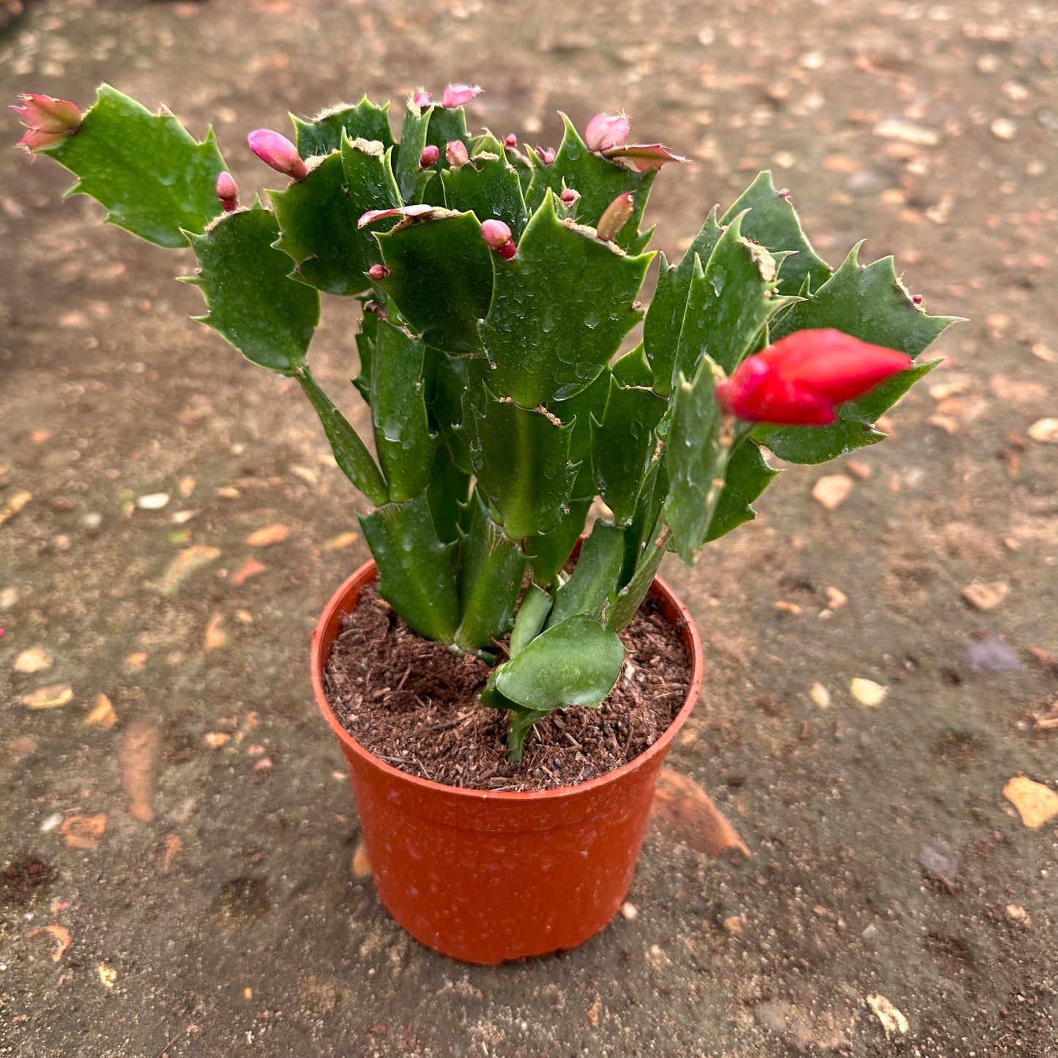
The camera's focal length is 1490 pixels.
- Pick the farther one: the terracotta-colored plant pot at pixel column 499, row 838 or the green cactus leaf at pixel column 559, row 309.
= terracotta-colored plant pot
- Judge whether pixel column 17, row 858 lies more than 30 centimetres away from the camera.
= Yes
- Determine the distance from the pot rim at pixel column 504, row 794 to the potted plant at pixel column 518, row 427. (Unit: cm) Digits only.
= 10.0
- closest to cam between the pot rim and the red flower bud at pixel column 805, row 379?
= red flower bud
